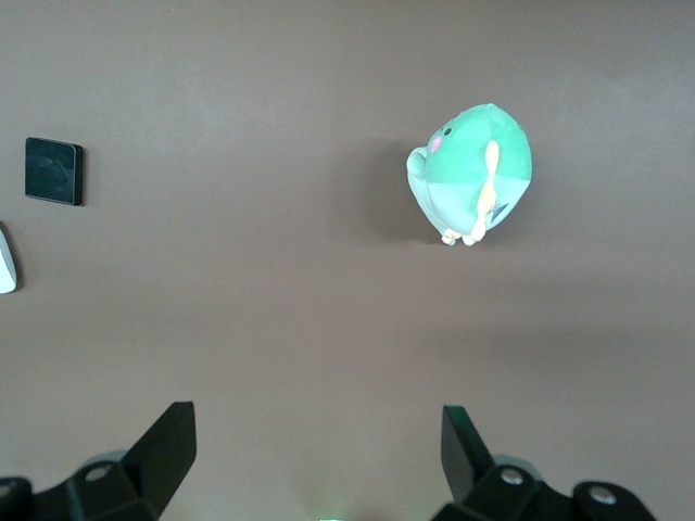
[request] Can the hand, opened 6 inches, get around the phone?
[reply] yes
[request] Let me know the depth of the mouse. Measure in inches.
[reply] 24.2 inches
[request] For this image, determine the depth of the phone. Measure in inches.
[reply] 22.9 inches
